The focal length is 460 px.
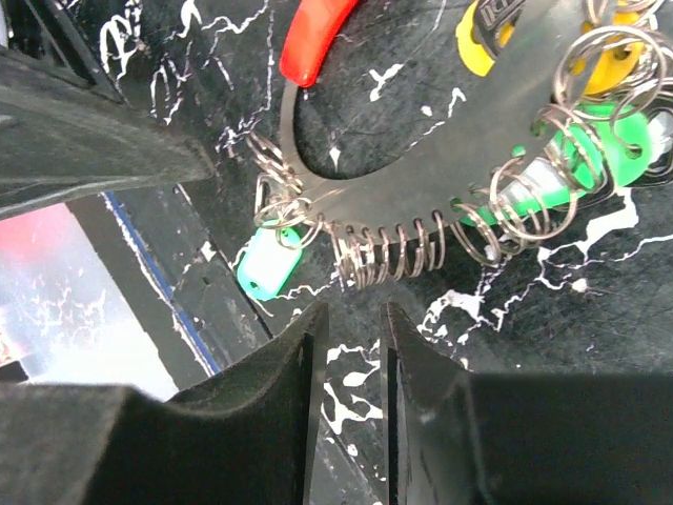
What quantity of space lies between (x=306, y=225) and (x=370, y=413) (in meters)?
0.090

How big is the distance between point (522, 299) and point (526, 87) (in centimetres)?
6.7

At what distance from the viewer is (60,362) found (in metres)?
0.498

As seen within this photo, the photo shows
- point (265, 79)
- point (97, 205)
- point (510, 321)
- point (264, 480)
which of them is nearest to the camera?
point (264, 480)

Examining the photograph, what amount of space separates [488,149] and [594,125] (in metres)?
0.027

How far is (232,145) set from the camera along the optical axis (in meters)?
0.213

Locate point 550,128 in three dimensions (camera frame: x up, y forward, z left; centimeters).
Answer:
(3.1, 10.9, -5.3)

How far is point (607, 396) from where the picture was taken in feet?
0.103

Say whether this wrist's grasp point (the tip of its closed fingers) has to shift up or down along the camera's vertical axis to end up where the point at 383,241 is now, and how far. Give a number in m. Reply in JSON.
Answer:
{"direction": "up", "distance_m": 0.023}

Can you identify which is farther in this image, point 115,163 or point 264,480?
point 115,163

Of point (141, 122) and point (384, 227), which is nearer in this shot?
point (141, 122)

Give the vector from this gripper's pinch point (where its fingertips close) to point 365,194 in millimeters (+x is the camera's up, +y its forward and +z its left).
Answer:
(40, 14, -6)

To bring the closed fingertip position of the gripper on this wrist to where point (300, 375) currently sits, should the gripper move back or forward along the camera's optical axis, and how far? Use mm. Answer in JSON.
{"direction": "back", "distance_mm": 46}

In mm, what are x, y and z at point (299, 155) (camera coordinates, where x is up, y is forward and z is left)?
(39, 187, 15)

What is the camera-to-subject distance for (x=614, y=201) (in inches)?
4.62

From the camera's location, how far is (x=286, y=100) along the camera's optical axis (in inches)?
7.15

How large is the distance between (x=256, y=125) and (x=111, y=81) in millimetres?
118

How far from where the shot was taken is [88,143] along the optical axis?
9.6cm

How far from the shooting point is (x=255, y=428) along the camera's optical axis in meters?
0.066

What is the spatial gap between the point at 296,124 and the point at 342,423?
140mm

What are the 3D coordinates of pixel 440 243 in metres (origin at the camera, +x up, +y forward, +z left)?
(0.003, 0.150, -0.035)

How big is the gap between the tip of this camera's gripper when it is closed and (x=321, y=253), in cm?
5.2

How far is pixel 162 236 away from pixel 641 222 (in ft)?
0.818

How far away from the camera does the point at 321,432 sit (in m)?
0.238

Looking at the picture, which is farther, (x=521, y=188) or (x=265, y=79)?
(x=265, y=79)

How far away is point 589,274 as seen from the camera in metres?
0.127

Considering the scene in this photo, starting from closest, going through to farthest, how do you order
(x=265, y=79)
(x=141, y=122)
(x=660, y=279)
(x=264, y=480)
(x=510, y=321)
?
(x=264, y=480) < (x=141, y=122) < (x=660, y=279) < (x=510, y=321) < (x=265, y=79)
